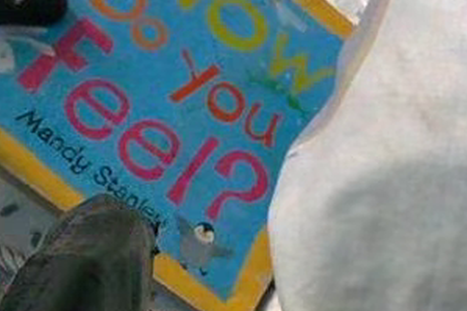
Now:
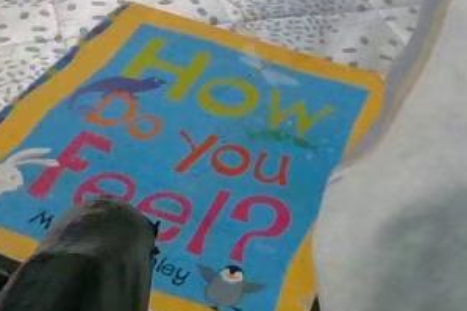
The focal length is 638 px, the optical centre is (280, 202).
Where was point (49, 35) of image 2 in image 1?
hidden
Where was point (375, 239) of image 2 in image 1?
[323, 213]
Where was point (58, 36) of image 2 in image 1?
hidden
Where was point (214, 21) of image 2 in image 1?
out of view
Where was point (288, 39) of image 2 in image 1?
hidden
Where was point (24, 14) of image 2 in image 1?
out of view
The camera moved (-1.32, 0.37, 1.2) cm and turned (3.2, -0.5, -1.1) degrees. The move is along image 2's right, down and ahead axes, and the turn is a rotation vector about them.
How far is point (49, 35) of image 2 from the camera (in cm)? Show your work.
In image 1: hidden, so can't triangulate
Depth by eye ≈ 37.1 cm
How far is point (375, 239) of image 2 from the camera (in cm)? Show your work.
In image 1: (323, 213)
Lens distortion: small
Corrected for the turn = (323, 213) rotated by (-3.2, 0.5, 1.1) degrees = (328, 250)
Parallax in x = 328 - 375 = -47 px
Pixels from centre = 328 - 280 = 48 px
Depth = (focal length * move right - pixels from centre * move ahead) / parallax = (638 * (-1.32) - 48 * 1.2) / (-47) = (-842.16 - 57.6) / (-47) = -899.76 / (-47) = 19.1 cm
